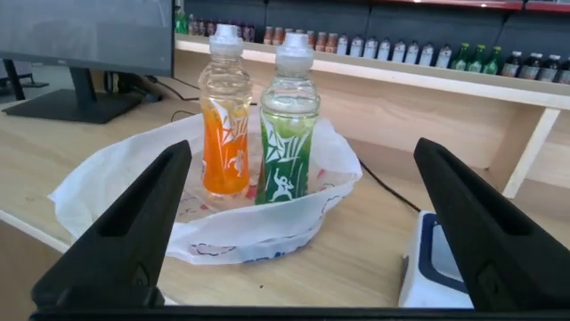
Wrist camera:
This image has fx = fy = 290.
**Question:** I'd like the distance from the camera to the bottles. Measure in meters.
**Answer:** 0.356

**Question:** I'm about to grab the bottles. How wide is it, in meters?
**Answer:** 0.057

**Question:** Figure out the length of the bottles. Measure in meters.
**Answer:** 0.220

